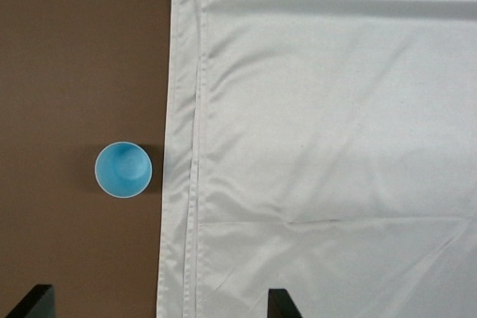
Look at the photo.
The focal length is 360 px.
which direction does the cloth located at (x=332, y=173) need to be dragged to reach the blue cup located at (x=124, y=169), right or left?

Left.

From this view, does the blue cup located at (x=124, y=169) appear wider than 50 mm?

Yep.

